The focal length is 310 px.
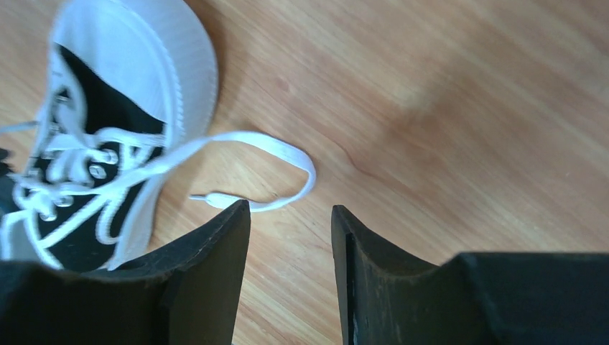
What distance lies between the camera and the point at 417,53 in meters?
0.133

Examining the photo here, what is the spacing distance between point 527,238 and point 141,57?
204 millimetres

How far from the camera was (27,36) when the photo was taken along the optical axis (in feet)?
0.731

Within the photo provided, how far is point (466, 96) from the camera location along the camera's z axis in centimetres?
13.4

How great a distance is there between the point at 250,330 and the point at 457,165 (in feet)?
0.783

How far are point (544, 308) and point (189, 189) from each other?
8.91 inches

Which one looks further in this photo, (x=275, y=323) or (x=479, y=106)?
(x=275, y=323)

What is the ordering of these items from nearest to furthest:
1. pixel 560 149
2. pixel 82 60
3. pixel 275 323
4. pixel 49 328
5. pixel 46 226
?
pixel 49 328
pixel 560 149
pixel 82 60
pixel 46 226
pixel 275 323

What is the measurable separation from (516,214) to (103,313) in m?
0.168

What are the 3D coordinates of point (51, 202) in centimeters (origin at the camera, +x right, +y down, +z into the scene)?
(-14.5, 1.8, 17.7)

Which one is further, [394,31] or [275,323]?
[275,323]

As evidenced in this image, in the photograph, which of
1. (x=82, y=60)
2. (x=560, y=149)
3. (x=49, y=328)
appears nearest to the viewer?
(x=49, y=328)

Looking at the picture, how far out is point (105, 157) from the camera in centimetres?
16.4

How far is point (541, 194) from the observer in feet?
0.458

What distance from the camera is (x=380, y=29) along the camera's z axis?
135 millimetres

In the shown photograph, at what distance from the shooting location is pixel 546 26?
4.46 inches

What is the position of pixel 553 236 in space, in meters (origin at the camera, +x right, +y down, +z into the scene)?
(0.121, 0.031, 0.146)

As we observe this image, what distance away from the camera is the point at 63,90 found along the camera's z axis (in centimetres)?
16.8

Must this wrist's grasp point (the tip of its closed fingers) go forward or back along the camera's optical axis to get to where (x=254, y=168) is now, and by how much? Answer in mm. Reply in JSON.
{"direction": "forward", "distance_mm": 48}

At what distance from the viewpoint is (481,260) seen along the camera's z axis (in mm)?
33

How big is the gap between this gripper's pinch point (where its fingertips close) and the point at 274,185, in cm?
5.0

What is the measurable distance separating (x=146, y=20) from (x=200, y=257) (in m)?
0.109

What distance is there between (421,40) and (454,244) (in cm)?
10.8

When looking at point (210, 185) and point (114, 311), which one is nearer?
point (114, 311)

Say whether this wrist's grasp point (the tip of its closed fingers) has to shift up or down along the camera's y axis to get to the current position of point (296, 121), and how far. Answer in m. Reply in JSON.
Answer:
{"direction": "up", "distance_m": 0.045}

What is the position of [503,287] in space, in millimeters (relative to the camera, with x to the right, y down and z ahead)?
(21, 12, 32)

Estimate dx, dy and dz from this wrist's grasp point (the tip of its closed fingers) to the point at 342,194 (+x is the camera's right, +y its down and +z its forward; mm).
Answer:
(30, -4, 32)
